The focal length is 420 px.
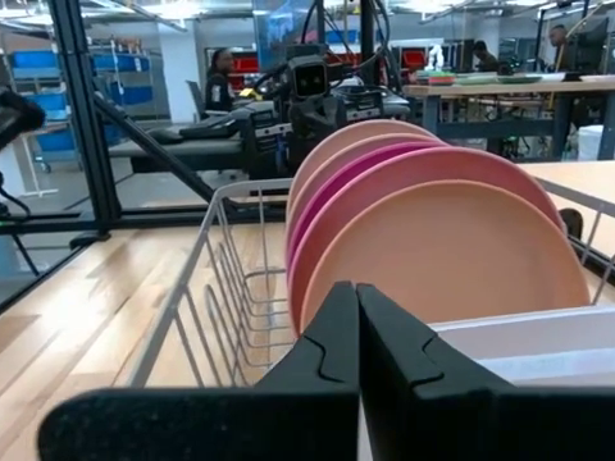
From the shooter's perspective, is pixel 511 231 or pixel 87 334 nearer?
pixel 511 231

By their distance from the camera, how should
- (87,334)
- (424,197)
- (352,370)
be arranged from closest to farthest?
(352,370) → (424,197) → (87,334)

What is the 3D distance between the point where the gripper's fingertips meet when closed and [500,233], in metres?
0.193

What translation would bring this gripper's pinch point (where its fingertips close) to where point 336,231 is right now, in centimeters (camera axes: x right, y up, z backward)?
(0.5, 1.9, -15.0)

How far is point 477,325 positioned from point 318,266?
9.8 cm

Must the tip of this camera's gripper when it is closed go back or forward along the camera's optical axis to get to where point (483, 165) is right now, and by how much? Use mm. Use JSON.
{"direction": "forward", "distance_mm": 155}

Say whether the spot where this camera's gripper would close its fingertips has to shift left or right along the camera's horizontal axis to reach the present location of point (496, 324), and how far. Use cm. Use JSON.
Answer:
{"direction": "right", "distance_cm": 6.5}

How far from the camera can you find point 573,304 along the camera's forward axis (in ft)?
0.882

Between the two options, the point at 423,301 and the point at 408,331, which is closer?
the point at 408,331

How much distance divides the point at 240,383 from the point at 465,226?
230 millimetres

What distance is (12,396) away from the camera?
36.6 centimetres

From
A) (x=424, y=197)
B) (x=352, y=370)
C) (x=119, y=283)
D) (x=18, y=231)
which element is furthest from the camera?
(x=18, y=231)

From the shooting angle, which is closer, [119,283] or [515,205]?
[515,205]

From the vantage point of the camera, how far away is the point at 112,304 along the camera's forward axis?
0.513 m

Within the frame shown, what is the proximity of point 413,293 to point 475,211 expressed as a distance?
0.066 m

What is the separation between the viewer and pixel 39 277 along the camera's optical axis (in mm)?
591

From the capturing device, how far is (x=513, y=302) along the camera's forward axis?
0.274m

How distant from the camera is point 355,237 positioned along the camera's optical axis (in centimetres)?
24.8

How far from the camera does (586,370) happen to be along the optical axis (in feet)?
0.582

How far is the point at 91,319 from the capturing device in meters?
0.480

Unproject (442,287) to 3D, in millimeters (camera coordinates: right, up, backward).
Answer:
(88, -37, -268)

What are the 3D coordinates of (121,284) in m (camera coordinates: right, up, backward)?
(-0.250, -0.073, -0.561)

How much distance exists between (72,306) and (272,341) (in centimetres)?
27.1

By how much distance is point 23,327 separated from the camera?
1.538ft

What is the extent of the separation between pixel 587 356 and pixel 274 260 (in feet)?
1.462

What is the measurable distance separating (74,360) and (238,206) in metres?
0.420

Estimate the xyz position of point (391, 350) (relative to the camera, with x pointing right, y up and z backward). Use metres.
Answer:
(0.014, -0.020, -0.070)
